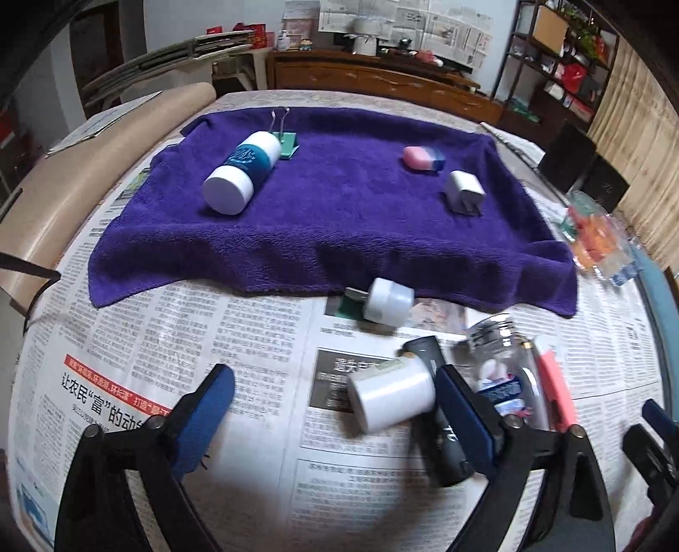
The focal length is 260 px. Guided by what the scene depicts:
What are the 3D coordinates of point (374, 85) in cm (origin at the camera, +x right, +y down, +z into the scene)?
(27.7, -149.6, 139.7)

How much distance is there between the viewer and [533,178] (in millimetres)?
284

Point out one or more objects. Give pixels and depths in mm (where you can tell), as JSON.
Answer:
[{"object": "beige rolled cushion", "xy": [64, 187]}, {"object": "white roll", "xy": [393, 393], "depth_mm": 95}, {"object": "green binder clip", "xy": [287, 142], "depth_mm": 208}, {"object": "small white plug", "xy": [464, 191], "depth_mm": 174}, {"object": "dark tube", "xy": [441, 429], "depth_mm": 102}, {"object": "purple towel", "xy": [340, 221]}]

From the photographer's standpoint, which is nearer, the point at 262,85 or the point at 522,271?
the point at 522,271

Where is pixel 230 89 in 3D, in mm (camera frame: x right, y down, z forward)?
(-783, -1539, 1378)

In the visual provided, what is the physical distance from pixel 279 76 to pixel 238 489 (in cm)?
214.6

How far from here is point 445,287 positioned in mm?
141

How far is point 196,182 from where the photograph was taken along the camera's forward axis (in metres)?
0.189

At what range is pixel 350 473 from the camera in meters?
0.098

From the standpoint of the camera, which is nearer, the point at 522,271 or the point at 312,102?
the point at 522,271

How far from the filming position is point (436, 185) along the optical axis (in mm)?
211

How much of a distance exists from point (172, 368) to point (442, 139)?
1.069 feet

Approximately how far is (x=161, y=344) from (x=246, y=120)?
243mm

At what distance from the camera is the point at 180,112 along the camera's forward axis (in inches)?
11.28

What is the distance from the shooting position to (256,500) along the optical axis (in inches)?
3.43

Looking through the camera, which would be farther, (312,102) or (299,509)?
(312,102)

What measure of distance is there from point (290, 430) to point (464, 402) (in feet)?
0.249

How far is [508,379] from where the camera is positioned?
0.317 ft
